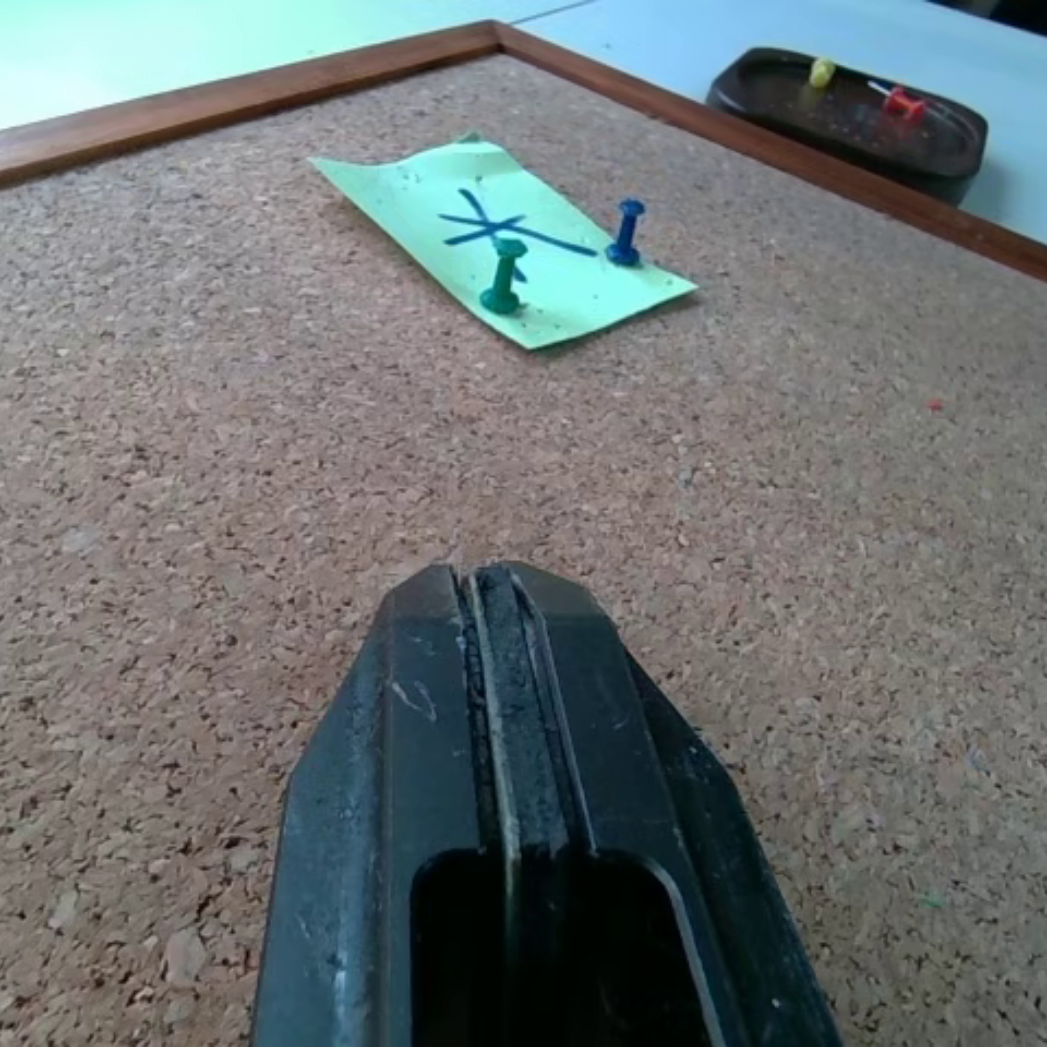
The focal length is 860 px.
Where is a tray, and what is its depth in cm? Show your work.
Position in the image: (792, 118)
Edges: (730, 66), (980, 161)
Apparent size = sqrt((980 - 730)^2 + (161 - 66)^2) = 267 px
Physical size: about 9.0 cm
Depth = focal length * physical size / apparent size = 860 * 9.0 / 267 = 29.0 cm
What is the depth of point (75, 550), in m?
0.115
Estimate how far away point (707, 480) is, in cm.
14.5
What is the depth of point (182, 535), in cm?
12.0
